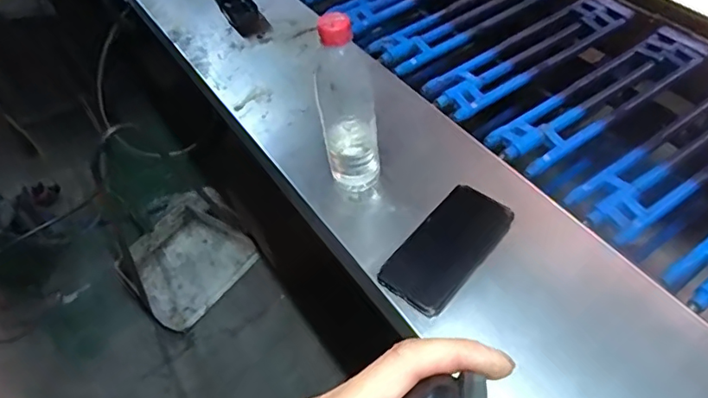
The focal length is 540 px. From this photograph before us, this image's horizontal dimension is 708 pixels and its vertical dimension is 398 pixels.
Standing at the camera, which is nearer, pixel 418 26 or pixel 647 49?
pixel 647 49

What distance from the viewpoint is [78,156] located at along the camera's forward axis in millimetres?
1966

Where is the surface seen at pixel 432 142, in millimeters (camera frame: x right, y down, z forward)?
(109, -78, 749)

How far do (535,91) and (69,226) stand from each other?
1390 mm

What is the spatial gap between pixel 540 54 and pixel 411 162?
1.140ft

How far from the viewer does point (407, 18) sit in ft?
3.325

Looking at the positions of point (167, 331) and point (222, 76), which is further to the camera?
point (167, 331)

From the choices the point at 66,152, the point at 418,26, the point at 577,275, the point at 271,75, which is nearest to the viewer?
the point at 577,275

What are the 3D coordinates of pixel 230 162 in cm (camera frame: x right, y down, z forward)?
(-35.7, -10.5, 157.9)

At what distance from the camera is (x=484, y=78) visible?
0.880 m

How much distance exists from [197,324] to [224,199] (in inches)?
14.67

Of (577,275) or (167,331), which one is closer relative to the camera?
(577,275)

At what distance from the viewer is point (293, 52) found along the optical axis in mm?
914

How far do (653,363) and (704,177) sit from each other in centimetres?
32.5

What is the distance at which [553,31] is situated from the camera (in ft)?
3.098

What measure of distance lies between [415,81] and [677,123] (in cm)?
39.3

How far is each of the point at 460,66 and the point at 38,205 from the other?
4.744 feet

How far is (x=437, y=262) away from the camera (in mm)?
610

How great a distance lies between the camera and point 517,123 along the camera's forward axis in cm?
79.6

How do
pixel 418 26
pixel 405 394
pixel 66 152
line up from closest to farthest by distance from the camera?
1. pixel 405 394
2. pixel 418 26
3. pixel 66 152

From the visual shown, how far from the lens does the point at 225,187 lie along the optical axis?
161.8 centimetres

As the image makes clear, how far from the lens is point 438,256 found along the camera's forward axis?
2.015 ft

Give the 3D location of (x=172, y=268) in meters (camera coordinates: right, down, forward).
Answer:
(-0.554, 0.211, 1.676)
